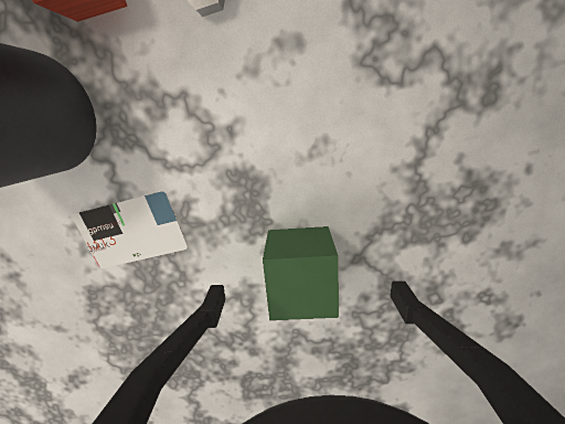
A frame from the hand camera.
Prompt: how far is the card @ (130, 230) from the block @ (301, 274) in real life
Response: 0.153 m.

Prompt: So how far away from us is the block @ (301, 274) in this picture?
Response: 0.192 m.

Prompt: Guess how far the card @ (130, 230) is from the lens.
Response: 0.240 m.

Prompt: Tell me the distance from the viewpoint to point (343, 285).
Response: 0.253 m.

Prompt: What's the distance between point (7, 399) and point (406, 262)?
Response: 0.456 m.

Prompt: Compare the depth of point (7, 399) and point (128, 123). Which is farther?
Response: Point (7, 399).

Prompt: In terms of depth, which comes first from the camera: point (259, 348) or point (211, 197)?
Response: Point (211, 197).

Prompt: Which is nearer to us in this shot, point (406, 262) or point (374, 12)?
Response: Point (374, 12).

